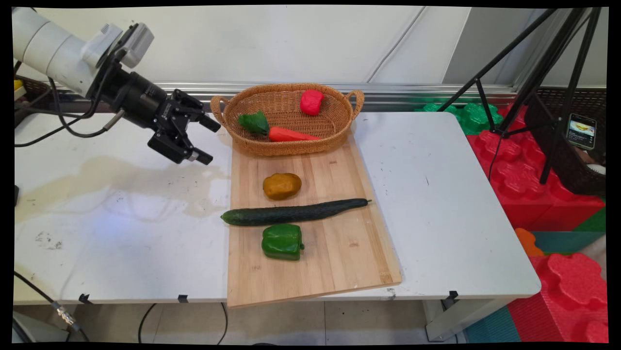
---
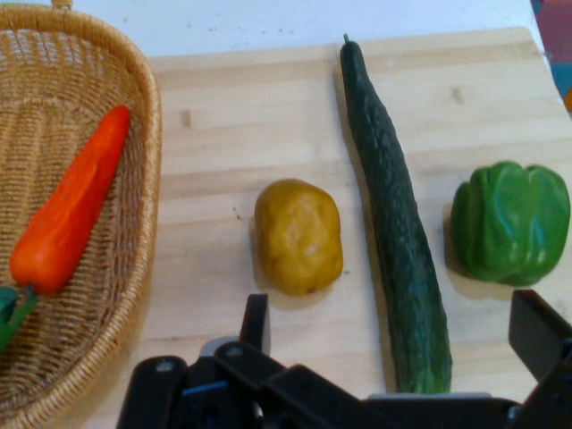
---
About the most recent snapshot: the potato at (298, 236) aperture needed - 60 mm
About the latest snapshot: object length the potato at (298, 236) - 86 mm
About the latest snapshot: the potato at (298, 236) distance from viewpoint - 369 mm
